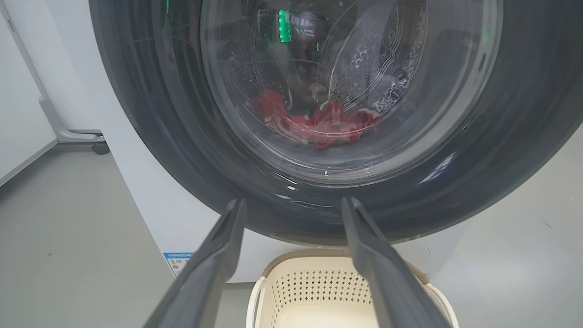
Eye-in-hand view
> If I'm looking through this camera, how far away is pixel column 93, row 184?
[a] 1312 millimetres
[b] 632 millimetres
[b] 632 millimetres
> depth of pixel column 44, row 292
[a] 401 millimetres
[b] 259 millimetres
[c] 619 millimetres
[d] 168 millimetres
[a] 401 millimetres
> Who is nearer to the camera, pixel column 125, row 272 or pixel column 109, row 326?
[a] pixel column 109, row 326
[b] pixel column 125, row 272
[a] pixel column 109, row 326
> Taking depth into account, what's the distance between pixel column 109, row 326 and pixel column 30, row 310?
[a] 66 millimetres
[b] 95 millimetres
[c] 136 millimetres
[c] 136 millimetres
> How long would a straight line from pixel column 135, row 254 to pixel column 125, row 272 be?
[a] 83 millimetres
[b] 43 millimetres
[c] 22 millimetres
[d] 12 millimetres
[b] 43 millimetres
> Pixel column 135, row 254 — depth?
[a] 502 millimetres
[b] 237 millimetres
[a] 502 millimetres
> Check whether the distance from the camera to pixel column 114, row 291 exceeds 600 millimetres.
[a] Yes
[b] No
[b] No
